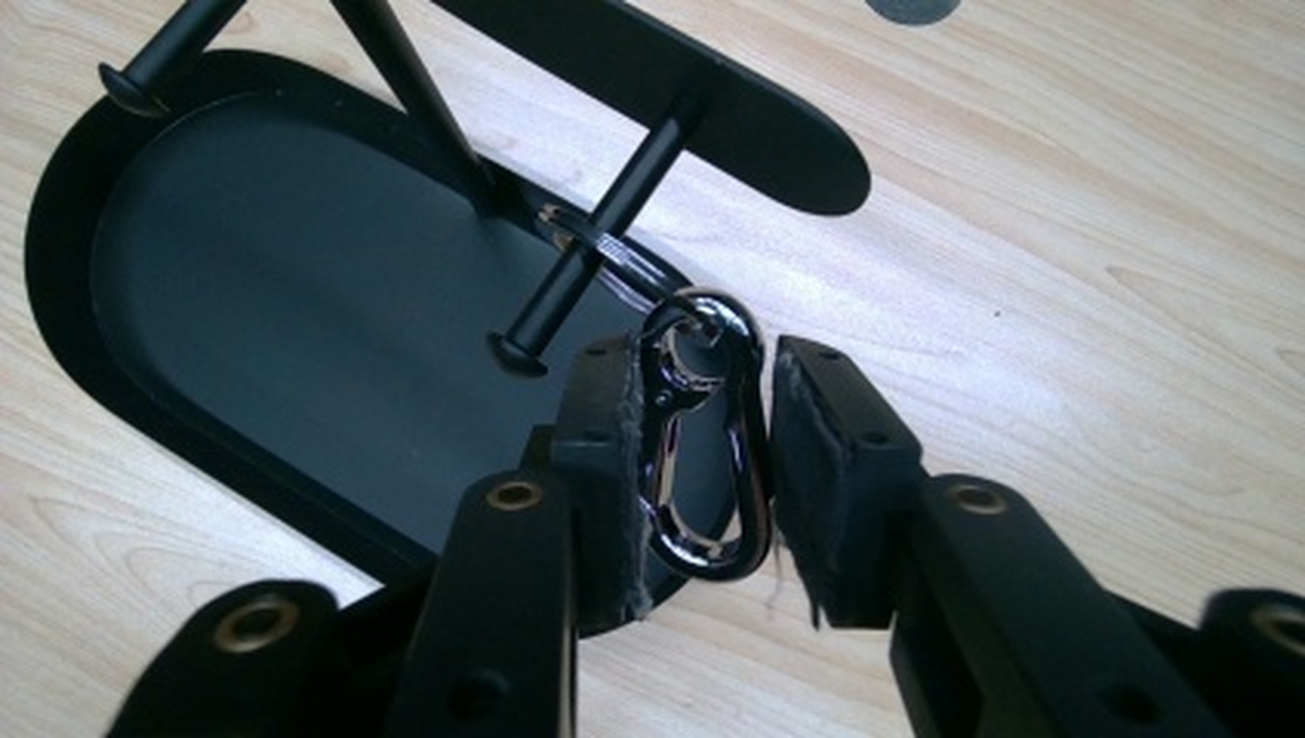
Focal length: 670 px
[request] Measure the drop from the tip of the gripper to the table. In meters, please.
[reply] 0.161 m
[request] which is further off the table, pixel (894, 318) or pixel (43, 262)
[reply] pixel (43, 262)
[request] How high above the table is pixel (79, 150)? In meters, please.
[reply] 0.025 m
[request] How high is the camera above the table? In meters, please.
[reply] 0.274 m
